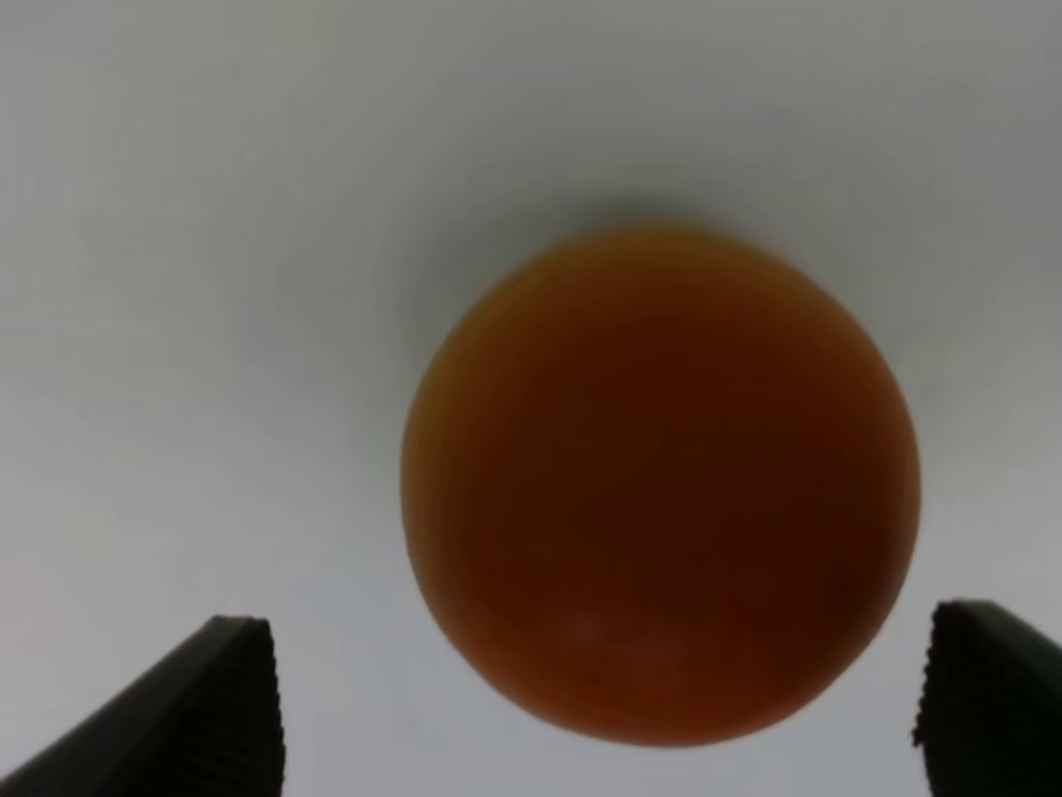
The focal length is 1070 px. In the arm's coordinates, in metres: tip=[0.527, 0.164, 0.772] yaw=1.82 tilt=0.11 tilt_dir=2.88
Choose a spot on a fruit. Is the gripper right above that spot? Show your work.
Fruit: pixel (661, 497)
Spot straight below the gripper: (606, 638)
Gap right in the image: about 0.005 m
Gap up in the image: about 0.020 m
Image right, in the arm's axes = (cos(yaw), sin(yaw)) = (cos(1.82), sin(1.82)) = (-0.247, 0.969)
Image up, in the arm's axes = (-sin(yaw), cos(yaw)) = (-0.969, -0.247)
Move = gap right * image right + gap up * image up = 0.005 * (-0.247, 0.969) + 0.020 * (-0.969, -0.247) = (-0.021, 0.000) m
New position = tip + move = (0.527, 0.164) + (-0.021, 0.000) = (0.506, 0.164) m
Distance to move = sqrt((-0.021)^2 + 0.000^2) = 0.021 m
Lined up (within 0.02 m)? 0.021 >= 0.02, so no
